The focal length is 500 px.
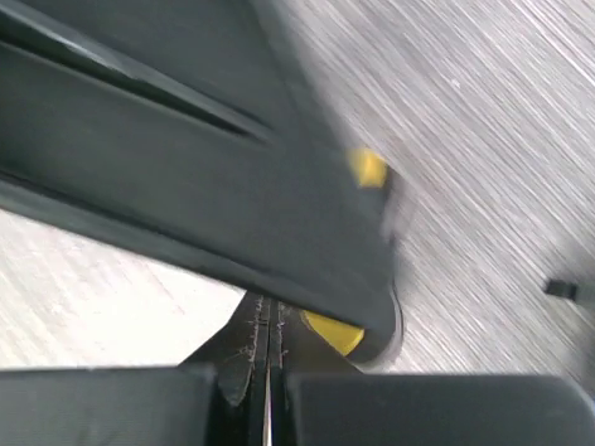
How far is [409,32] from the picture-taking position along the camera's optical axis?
11.16 inches

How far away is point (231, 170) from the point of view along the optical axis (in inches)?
2.88

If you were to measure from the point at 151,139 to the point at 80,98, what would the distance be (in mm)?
11

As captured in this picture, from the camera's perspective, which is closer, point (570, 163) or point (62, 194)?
point (62, 194)

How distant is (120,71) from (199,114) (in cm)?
1.2

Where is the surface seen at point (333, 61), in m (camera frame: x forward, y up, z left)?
(0.285, 0.092, -0.020)

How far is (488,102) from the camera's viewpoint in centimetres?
27.7

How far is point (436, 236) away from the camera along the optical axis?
274 millimetres

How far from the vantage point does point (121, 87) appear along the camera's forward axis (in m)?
0.068

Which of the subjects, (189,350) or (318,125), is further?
(189,350)

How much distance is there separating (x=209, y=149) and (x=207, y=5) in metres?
0.021

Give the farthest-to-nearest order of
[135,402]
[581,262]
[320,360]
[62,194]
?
[581,262] > [320,360] > [62,194] > [135,402]

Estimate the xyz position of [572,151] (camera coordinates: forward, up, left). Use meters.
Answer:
(0.272, 0.038, -0.149)

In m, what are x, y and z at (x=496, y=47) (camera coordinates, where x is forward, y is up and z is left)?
(0.279, 0.097, -0.110)

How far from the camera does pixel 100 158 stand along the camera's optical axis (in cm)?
6.7

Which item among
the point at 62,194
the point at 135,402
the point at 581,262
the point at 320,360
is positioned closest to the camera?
the point at 135,402

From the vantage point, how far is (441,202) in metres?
0.276

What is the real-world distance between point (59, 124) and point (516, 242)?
256mm

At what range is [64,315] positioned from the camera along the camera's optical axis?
28.7 cm

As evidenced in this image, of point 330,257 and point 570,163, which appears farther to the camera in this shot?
point 570,163

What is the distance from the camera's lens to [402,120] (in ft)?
0.920

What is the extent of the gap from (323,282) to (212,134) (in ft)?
0.093

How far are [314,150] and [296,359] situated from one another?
0.124 feet
